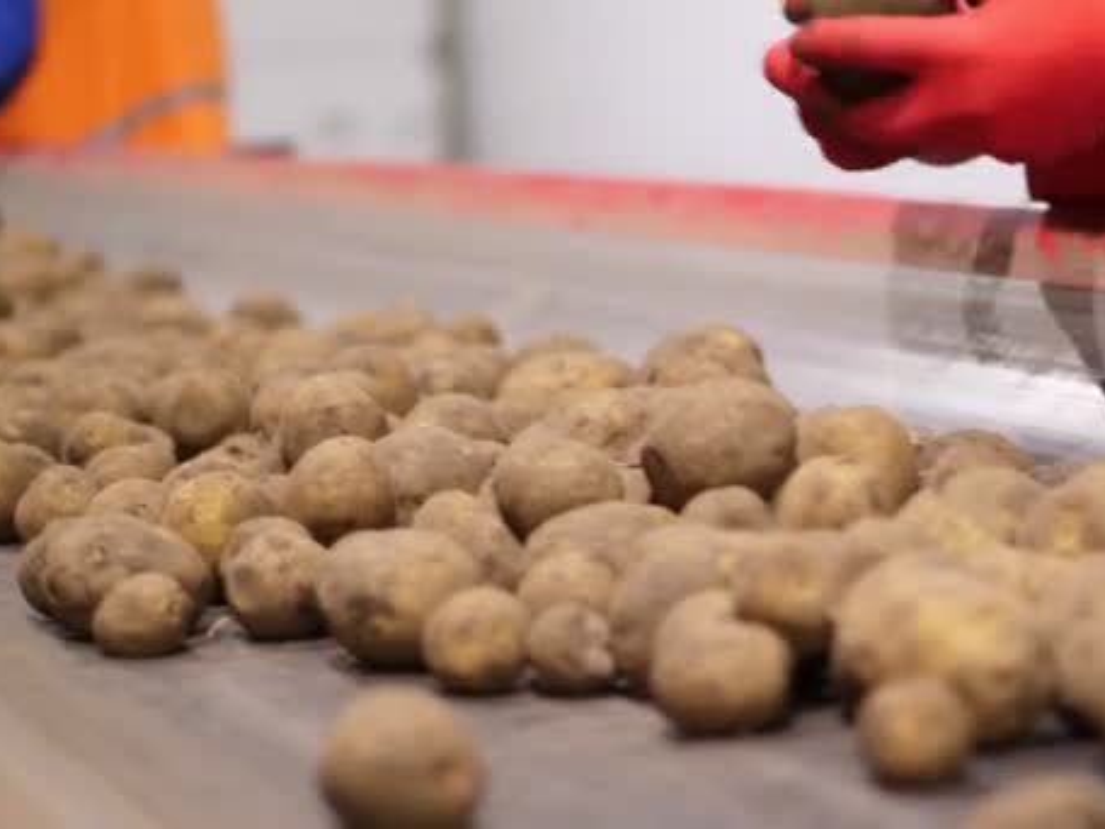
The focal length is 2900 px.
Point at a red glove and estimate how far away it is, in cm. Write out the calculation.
Pixel: (822, 112)
Edge pixels: (769, 52), (871, 168)
Size in pixels = √((871 − 769)² + (168 − 52)²) = 154 px
True size ≈ 7.2 cm
Depth = focal length × true size / size in pixels = 2900 × 7.2 / 154 = 135.6 cm
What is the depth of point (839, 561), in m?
1.024
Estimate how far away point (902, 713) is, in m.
0.947
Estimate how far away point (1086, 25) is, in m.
1.198
